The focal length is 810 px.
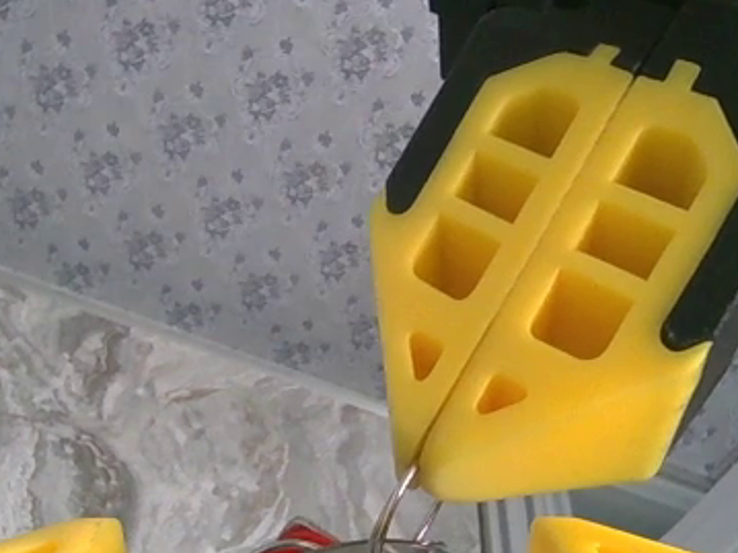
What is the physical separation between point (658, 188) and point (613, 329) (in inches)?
0.89

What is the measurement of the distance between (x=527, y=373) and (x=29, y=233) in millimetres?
741

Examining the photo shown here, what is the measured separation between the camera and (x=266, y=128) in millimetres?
688

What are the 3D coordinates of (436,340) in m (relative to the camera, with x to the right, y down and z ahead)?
(0.009, 0.009, 0.112)

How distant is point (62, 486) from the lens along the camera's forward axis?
57.3cm

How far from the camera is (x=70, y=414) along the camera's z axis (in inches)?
24.52

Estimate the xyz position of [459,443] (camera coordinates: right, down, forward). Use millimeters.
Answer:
(12, 22, 107)

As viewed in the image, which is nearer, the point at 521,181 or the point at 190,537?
the point at 521,181

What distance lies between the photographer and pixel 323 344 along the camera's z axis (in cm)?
82.4

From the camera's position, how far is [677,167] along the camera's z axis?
11.4 cm

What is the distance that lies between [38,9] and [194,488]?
0.404 meters

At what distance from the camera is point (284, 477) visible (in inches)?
26.11

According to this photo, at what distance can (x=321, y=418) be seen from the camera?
734mm

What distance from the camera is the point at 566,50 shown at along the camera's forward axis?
0.123m

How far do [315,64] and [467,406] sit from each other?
580mm

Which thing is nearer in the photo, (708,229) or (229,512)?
(708,229)

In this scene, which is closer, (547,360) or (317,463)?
(547,360)

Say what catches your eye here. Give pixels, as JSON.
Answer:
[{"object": "red key", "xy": [288, 547]}, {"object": "keyring", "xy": [399, 543]}]
